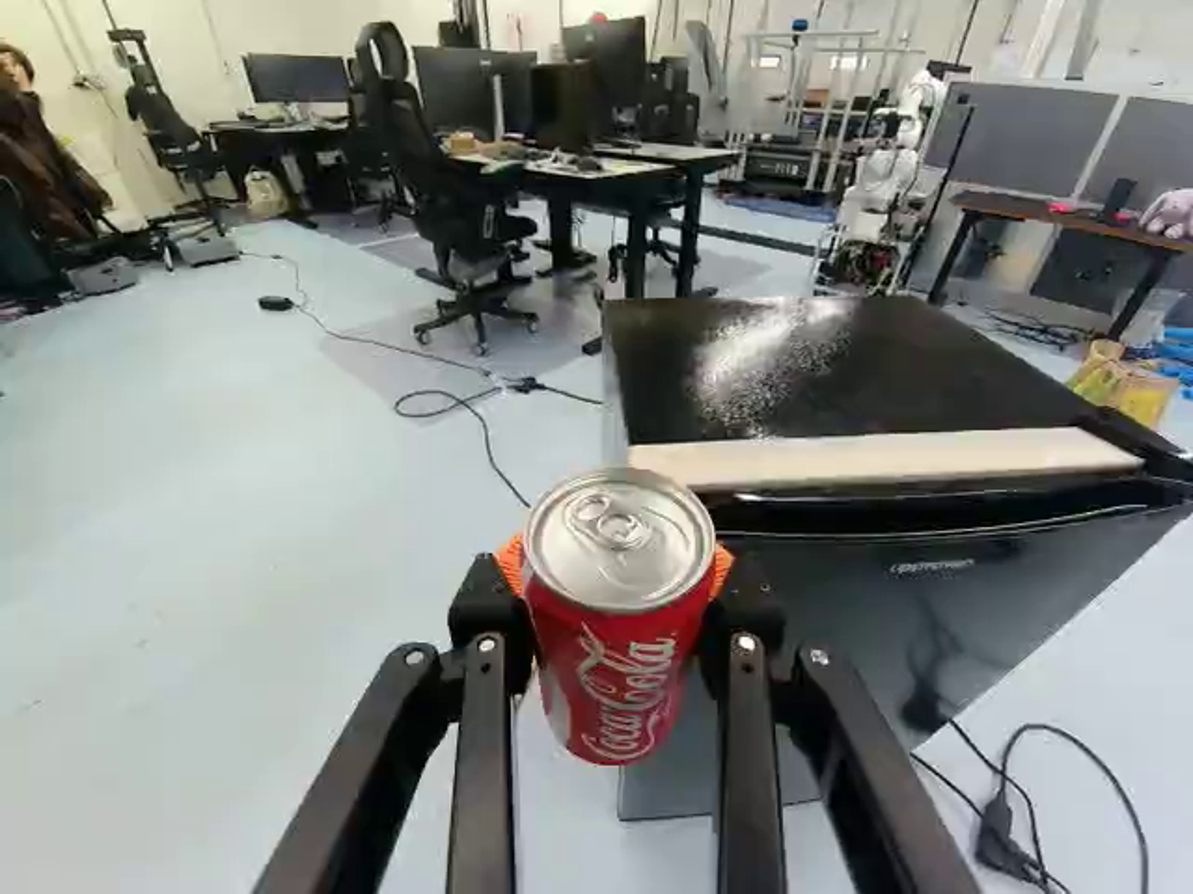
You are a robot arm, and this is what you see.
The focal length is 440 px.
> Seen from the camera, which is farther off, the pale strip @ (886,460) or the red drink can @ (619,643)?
pale strip
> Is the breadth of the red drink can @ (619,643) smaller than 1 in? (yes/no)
No
